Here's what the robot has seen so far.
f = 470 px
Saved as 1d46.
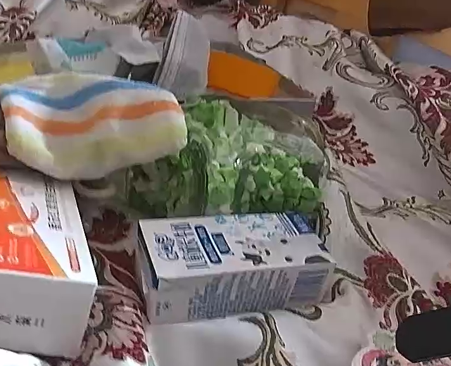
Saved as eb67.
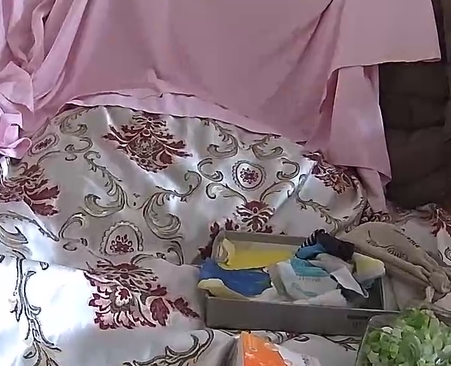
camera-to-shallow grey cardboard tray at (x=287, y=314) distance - 500 millimetres.
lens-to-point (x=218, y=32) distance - 1247 millimetres.
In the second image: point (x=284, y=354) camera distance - 386 millimetres.
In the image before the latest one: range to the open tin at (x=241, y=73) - 502 millimetres.
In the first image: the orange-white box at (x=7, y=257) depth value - 188 millimetres.
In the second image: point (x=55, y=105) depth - 1094 millimetres.
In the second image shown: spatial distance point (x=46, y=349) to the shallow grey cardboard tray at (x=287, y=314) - 261 millimetres.
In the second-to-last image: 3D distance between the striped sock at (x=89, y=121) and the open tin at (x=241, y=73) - 245 millimetres.
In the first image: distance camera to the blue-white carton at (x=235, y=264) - 263 millimetres.
